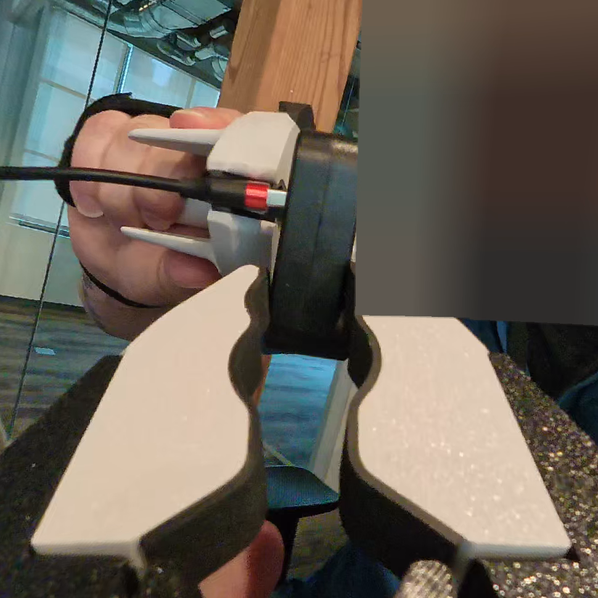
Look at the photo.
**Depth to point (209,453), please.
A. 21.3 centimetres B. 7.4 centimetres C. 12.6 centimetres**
B. 7.4 centimetres

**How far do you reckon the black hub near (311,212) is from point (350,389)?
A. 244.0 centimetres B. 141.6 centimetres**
A. 244.0 centimetres

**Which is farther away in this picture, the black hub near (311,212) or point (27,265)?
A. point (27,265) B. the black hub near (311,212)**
A. point (27,265)

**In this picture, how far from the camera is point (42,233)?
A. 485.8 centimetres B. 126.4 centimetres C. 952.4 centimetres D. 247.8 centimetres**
A. 485.8 centimetres

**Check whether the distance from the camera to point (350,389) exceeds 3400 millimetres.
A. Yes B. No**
B. No

